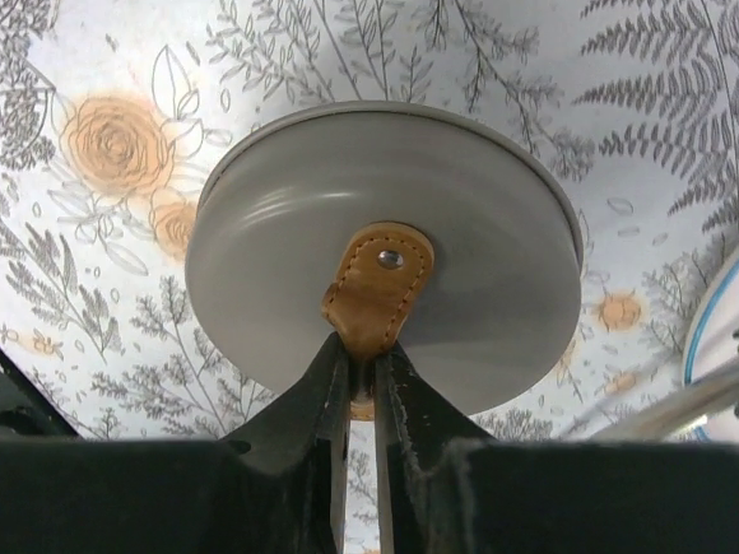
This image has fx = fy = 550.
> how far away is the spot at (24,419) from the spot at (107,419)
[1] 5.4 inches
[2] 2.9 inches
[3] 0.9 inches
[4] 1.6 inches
[4] 1.6 inches
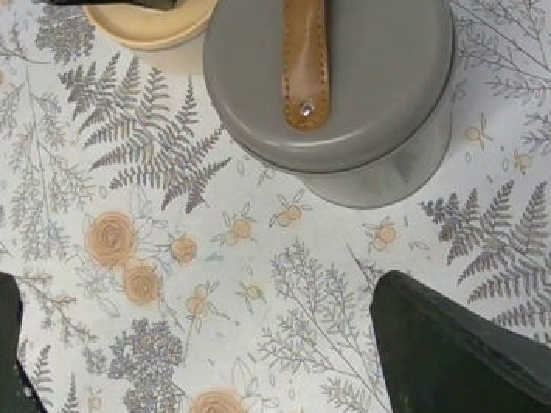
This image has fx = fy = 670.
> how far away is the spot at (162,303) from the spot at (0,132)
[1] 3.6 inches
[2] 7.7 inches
[2] 7.7 inches
